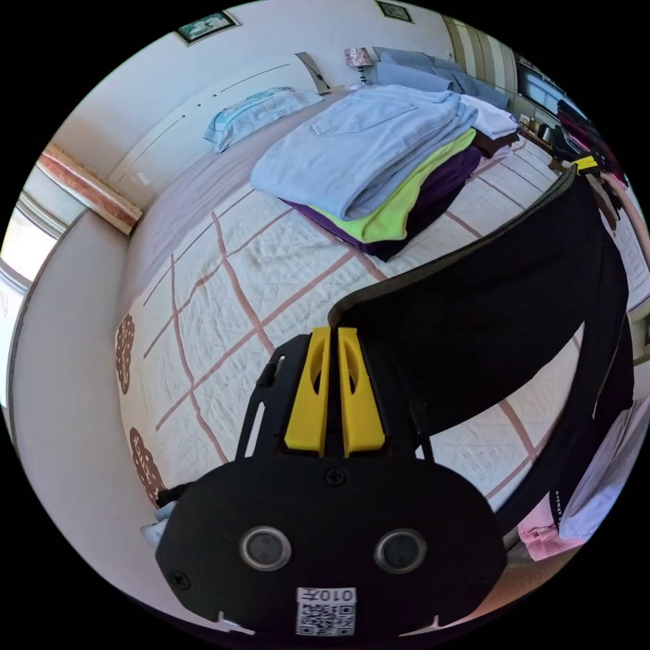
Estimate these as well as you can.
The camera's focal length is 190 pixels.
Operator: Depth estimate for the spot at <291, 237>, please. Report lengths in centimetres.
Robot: Close to 42.7 cm.
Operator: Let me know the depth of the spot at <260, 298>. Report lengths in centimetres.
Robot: It's 40.3 cm away.
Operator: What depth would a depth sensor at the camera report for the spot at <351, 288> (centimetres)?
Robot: 35.2 cm or so.
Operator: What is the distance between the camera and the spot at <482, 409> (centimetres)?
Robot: About 23.0 cm.
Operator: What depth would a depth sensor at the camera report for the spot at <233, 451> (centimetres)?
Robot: Roughly 32.6 cm from the viewpoint.
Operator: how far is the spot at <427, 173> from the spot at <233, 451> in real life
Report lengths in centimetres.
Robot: That's roughly 67.3 cm.
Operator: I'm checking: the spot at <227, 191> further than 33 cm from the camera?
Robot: yep
